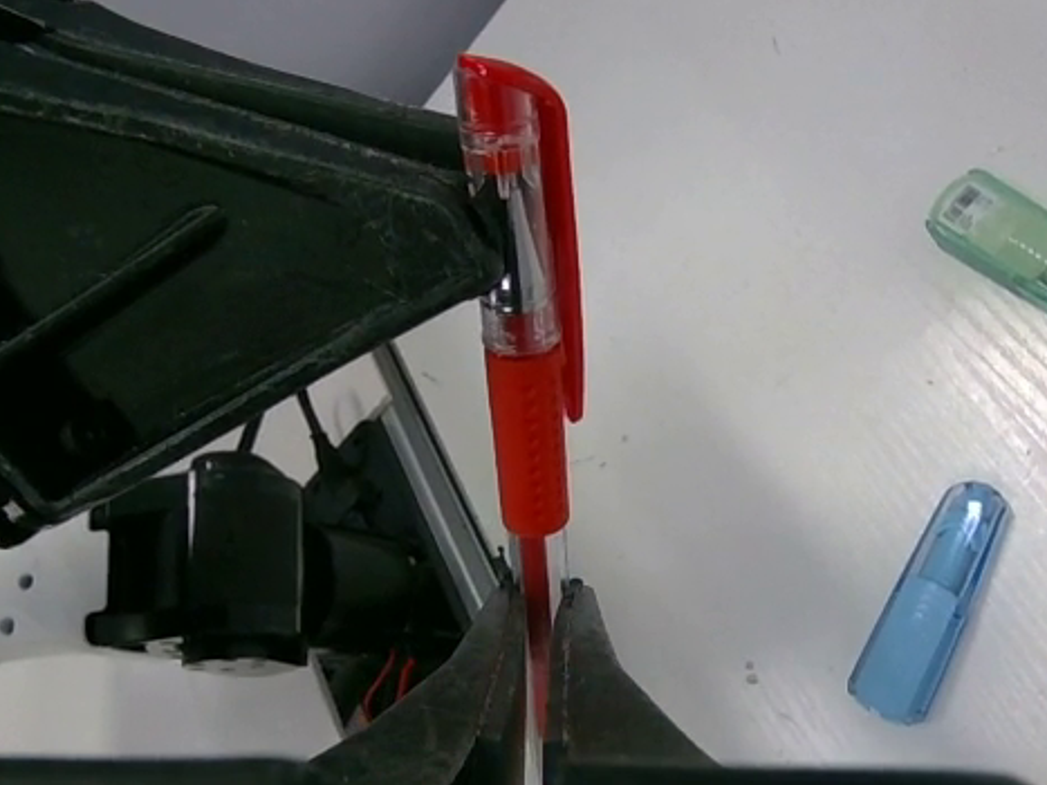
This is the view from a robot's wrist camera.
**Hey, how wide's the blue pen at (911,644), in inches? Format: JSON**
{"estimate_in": 1}

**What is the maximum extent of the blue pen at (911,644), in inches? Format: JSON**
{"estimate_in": 3}

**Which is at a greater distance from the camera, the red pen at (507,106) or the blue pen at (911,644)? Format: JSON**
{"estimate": "blue pen"}

